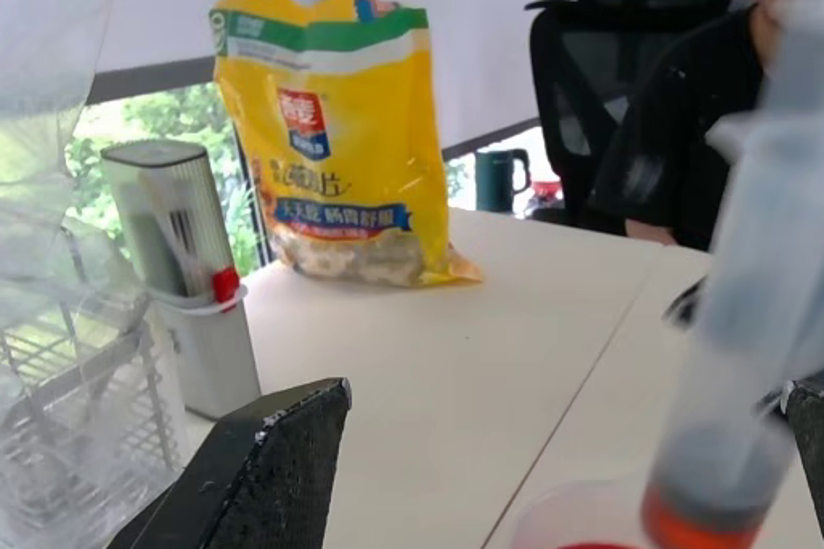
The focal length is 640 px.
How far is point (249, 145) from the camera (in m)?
0.567
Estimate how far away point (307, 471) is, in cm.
8.2
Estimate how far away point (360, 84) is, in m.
0.510
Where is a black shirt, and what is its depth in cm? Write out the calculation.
Pixel: (660, 175)
Edge pixels: (649, 224), (716, 21)
Size in the image = sqrt((716 - 649)^2 + (224 - 21)^2) = 214 px
Actual size ≈ 30.7 cm
Depth = focal length * actual size / size in the image = 640 * 30.7 / 214 = 91.8 cm
